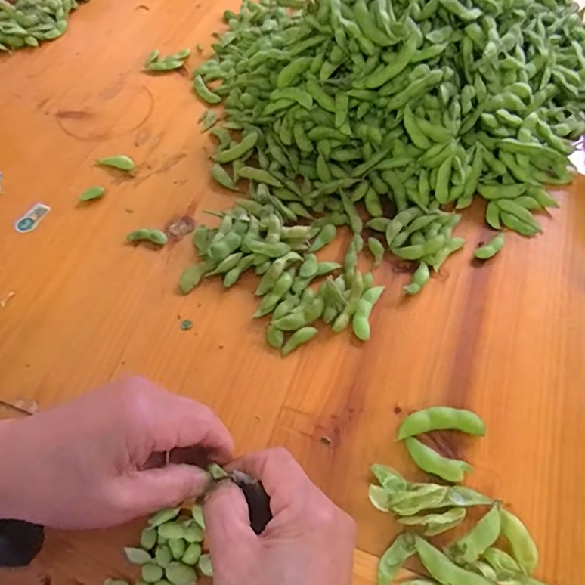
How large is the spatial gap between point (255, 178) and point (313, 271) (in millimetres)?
116

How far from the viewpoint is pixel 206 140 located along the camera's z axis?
0.48 m

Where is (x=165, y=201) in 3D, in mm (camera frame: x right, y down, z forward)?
(-119, -85, 433)

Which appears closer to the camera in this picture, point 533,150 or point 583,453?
point 583,453

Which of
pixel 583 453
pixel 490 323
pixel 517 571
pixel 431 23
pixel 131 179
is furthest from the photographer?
pixel 131 179

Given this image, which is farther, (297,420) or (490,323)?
(490,323)

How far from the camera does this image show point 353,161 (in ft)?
1.44

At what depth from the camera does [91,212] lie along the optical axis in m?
0.43

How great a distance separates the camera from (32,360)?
35.4 centimetres

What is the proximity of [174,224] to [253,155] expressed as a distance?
0.11 metres

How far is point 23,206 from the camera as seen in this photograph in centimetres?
43.0

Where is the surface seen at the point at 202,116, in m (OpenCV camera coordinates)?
(-0.096, -0.187, 0.493)

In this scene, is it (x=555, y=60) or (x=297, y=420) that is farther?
(x=555, y=60)

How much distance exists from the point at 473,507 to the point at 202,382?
200mm

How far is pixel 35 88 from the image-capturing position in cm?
52.0

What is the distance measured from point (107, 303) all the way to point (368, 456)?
9.23 inches

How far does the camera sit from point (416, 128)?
0.40 meters

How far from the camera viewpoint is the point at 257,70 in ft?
1.49

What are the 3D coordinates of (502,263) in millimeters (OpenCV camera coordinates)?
(179, -25, 393)

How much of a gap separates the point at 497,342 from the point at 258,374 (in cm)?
18.5

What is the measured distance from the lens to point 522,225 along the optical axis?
1.346 feet

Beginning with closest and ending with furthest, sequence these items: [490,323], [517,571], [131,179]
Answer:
1. [517,571]
2. [490,323]
3. [131,179]

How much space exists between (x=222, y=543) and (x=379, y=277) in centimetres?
23.4
